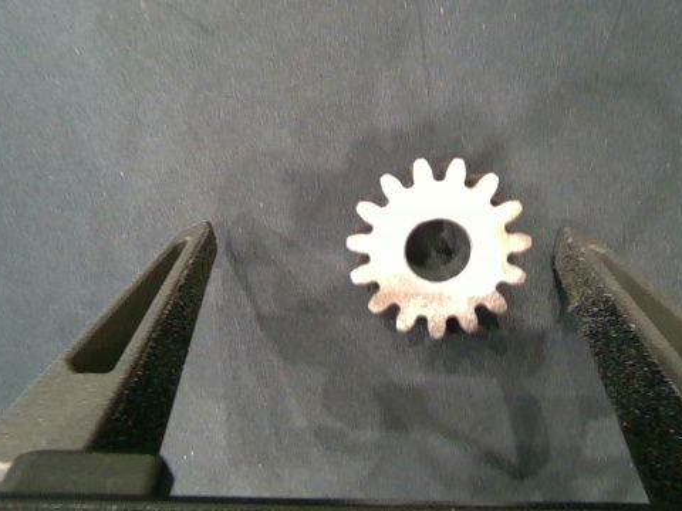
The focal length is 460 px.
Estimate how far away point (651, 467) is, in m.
0.08
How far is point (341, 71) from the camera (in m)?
0.13
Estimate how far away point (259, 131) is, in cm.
13.3
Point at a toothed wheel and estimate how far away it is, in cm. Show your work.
Pixel: (452, 203)
Edge pixels: (350, 249), (527, 249)
Size in pixels = 527 - 350 = 177 px
True size: about 4.4 cm
Depth = focal length * true size / size in pixels = 460 * 4.4 / 177 = 11.4 cm
